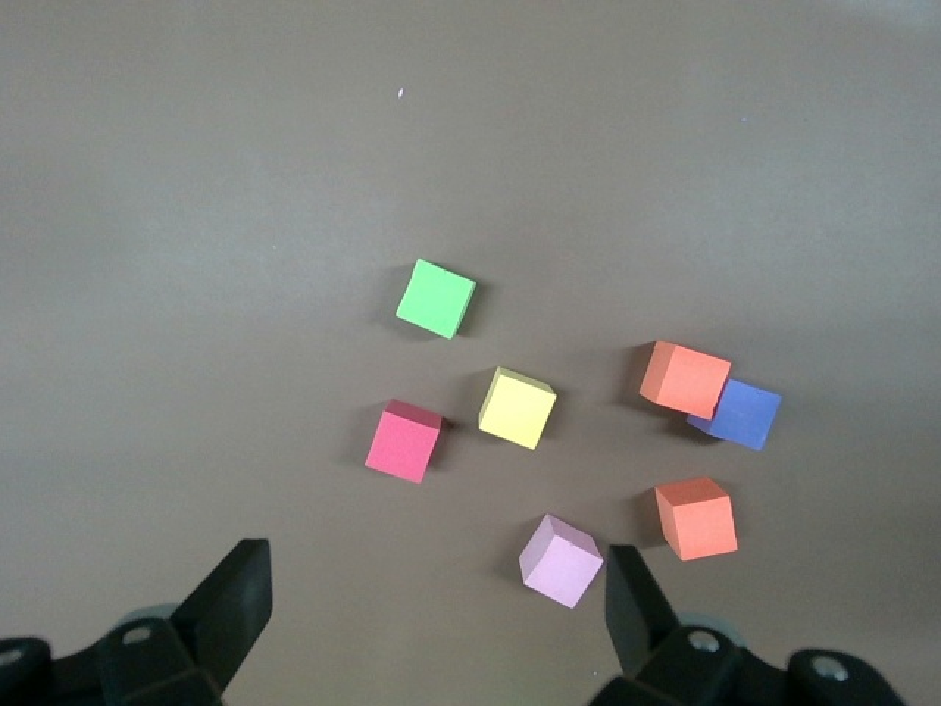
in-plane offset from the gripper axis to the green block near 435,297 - Left: 2.9 cm, up: 8.7 cm.
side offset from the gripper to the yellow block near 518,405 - Right: 5.2 cm.
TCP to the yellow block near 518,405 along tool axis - 40.0 cm.
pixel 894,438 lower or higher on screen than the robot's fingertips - Higher.
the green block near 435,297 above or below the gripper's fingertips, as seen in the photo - Above.
